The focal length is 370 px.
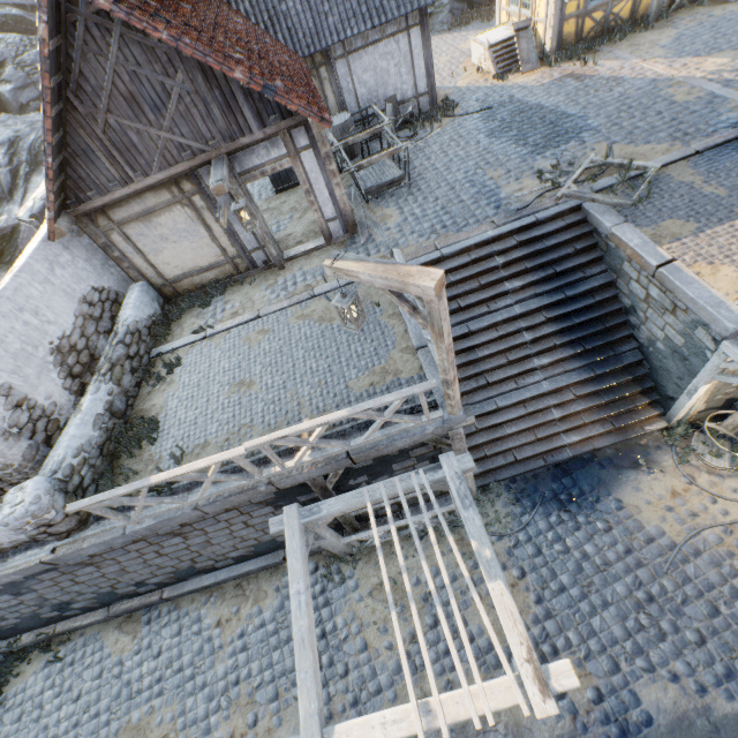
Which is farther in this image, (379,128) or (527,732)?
(379,128)

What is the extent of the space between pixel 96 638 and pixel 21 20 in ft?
89.8

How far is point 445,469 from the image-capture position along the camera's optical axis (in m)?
5.91

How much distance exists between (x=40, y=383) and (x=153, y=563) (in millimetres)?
4341

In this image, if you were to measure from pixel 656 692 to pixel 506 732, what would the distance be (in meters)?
2.54

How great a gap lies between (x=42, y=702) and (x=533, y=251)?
1524 centimetres

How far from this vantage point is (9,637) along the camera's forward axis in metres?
9.06

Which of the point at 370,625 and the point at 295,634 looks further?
the point at 370,625

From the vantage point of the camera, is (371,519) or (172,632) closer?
(371,519)

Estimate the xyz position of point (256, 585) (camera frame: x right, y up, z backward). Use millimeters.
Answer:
(-2637, -5072, -8656)

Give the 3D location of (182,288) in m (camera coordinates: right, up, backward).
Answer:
(-5.06, 2.18, -10.03)

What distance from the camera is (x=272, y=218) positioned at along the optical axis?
38.3 ft

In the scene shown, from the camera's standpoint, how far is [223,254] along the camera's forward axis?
375 inches

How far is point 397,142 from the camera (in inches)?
414

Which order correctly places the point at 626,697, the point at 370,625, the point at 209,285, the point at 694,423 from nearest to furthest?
the point at 626,697 < the point at 370,625 < the point at 694,423 < the point at 209,285

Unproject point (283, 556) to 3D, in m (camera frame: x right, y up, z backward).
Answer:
(-1.98, -4.31, -8.49)

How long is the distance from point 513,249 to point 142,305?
9.15 m

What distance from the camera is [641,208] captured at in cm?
779

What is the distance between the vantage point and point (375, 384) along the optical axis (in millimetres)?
6980

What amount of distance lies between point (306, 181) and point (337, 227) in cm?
143

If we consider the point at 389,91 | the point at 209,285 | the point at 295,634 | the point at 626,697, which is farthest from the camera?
the point at 389,91

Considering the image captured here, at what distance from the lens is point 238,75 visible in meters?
6.19

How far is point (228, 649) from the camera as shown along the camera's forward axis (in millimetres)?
8047
